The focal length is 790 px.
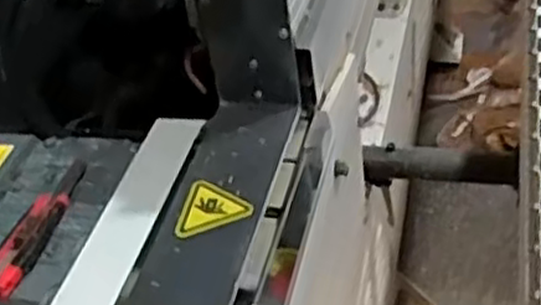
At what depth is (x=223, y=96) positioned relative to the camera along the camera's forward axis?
2.493 ft

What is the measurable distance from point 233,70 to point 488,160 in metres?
0.49

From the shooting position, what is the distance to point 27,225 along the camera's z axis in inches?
28.29

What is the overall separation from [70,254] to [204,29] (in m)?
0.23

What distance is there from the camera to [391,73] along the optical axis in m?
1.46

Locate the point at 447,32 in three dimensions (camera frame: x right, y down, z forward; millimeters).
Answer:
(595, -403, 2668)

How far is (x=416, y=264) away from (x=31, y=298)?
1.36 metres

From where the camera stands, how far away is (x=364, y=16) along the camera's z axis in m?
1.57

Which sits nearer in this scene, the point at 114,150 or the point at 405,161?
the point at 114,150

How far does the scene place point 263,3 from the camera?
0.67m

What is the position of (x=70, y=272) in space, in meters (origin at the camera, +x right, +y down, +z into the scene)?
(-0.171, 0.102, 0.681)

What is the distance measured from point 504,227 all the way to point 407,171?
103.5cm

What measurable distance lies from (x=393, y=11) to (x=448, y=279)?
0.71 m

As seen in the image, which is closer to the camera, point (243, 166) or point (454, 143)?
point (243, 166)

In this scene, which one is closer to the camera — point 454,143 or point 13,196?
point 13,196

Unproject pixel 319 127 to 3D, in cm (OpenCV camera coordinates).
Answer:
(4.8, -2.5, 77.8)

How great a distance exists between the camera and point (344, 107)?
3.374 ft

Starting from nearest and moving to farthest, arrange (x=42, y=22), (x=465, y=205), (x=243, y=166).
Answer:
(x=243, y=166) → (x=42, y=22) → (x=465, y=205)

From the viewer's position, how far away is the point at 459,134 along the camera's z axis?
2328 millimetres

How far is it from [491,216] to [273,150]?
147.9 cm

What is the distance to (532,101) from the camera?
776mm

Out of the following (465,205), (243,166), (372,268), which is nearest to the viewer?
(243,166)

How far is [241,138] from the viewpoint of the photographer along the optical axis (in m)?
0.71
